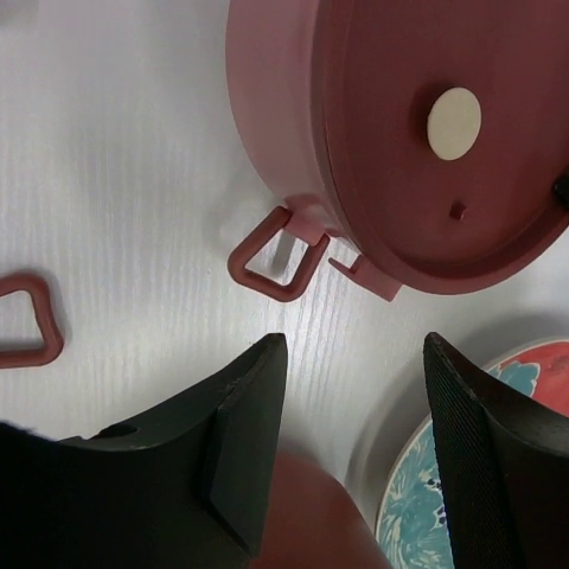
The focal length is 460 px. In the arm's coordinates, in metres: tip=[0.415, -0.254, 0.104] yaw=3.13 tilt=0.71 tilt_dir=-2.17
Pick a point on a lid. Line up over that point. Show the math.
Lid: pixel (462, 106)
Where the gripper would land: (283, 283)
Gap right in the image: about 0.042 m
Gap up in the image: about 0.073 m
Image right, in the arm's axes = (cos(yaw), sin(yaw)) = (cos(3.13), sin(3.13)) = (-1.000, 0.012)
Image up, in the arm's axes = (-sin(yaw), cos(yaw)) = (-0.012, -1.000)
Move = gap right * image right + gap up * image up = 0.042 * (-1.000, 0.012) + 0.073 * (-0.012, -1.000) = (-0.043, -0.072) m
Goal = tip + move = (0.415, -0.254) + (-0.043, -0.072) = (0.372, -0.326) m
Distance to move = sqrt((-0.043)^2 + (-0.072)^2) = 0.084 m
Lined up already (within 0.02 m)? 0.084 >= 0.02, so no
